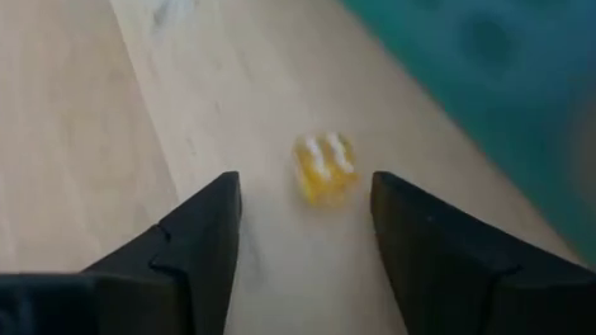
Q: Along the approach direction, how far is the small die past the fingertips?
A: 1.7 centimetres
Q: Side offset from my fingertips to the small die?
A: right by 0.6 centimetres
Q: How far up or down in the gripper frame must the TCP shift to be aligned with the small die?
A: up by 0.6 centimetres
